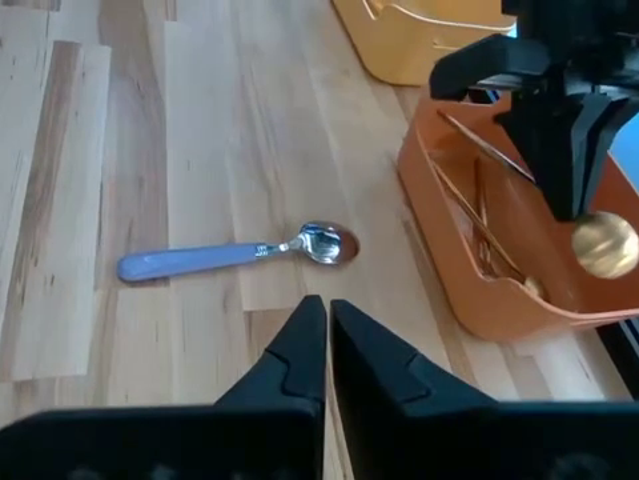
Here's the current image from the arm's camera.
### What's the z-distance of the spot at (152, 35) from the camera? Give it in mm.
380 mm

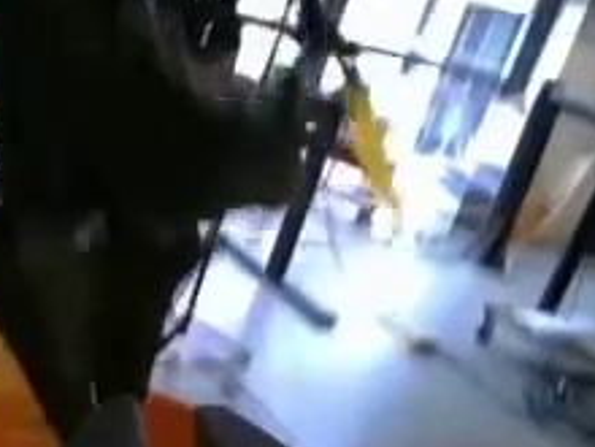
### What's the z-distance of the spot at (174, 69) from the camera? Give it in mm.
260 mm

